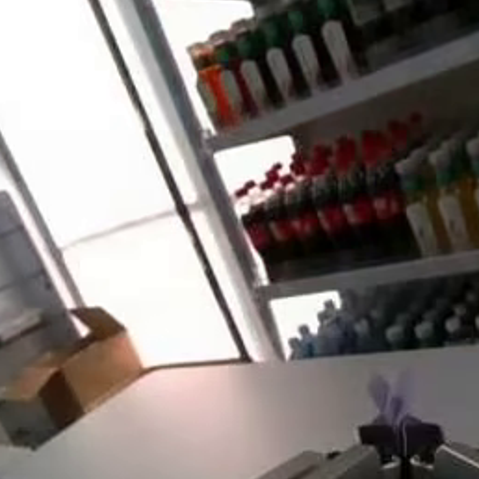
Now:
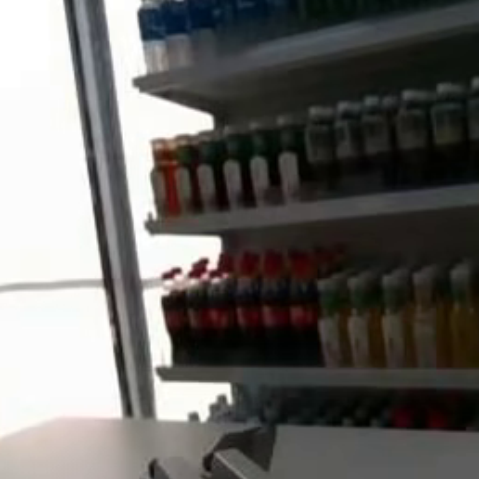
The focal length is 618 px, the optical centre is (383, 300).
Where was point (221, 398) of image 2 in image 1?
[329, 304]
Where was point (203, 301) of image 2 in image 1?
[282, 212]
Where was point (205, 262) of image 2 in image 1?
[278, 168]
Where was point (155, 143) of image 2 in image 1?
[192, 50]
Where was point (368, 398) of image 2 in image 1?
[478, 279]
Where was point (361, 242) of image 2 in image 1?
[439, 105]
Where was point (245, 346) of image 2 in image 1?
[338, 250]
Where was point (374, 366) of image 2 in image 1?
[476, 247]
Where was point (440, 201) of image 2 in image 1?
out of view
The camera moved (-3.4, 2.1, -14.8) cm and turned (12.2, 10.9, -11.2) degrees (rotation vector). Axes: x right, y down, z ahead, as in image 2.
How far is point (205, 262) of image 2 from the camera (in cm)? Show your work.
Match in image 1: (278, 168)
Lens distortion: small
With the camera's turn undone = (278, 168) rotated by (-12.2, -10.9, 11.2) degrees = (172, 268)
Parallax in x = 172 - 205 = -33 px
Pixels from centre = 172 - 383 = -211 px
Depth = (focal length * move right - pixels from centre * move ahead) / parallax = (618 * (-3.4) - (-211) * (-14.8)) / (-33) = (-2101.2 - 3122.8) / (-33) = -5224 / (-33) = 158.3 cm
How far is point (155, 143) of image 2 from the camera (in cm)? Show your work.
Match in image 1: (192, 50)
Lens distortion: small
With the camera's turn undone = (192, 50) rotated by (-12.2, -10.9, 11.2) degrees = (114, 138)
Parallax in x = 114 - 155 = -41 px
Pixels from centre = 114 - 383 = -269 px
Depth = (focal length * move right - pixels from centre * move ahead) / parallax = (618 * (-3.4) - (-269) * (-14.8)) / (-41) = (-2101.2 - 3981.2) / (-41) = -6082.4 / (-41) = 148.4 cm
